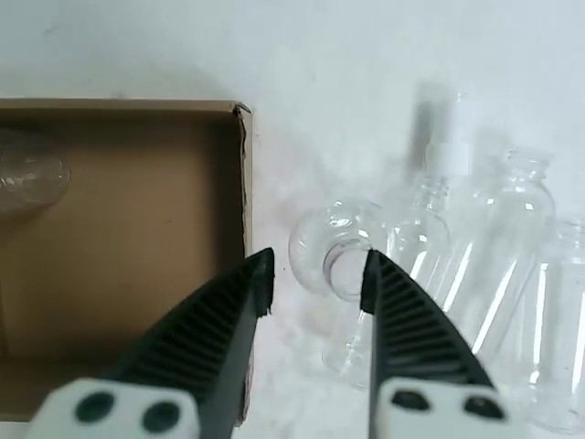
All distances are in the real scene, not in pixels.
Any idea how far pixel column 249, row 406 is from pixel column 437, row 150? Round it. 19 cm or so.
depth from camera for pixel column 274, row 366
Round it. Looks like 25 cm.
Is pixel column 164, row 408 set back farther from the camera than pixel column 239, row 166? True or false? False
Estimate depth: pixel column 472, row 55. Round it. Its depth is about 23 cm.
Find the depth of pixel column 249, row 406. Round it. 26 cm.
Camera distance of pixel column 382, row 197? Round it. Approximately 24 cm.
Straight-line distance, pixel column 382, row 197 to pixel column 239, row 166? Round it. ~8 cm
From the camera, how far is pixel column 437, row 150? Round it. I'd say 24 cm.
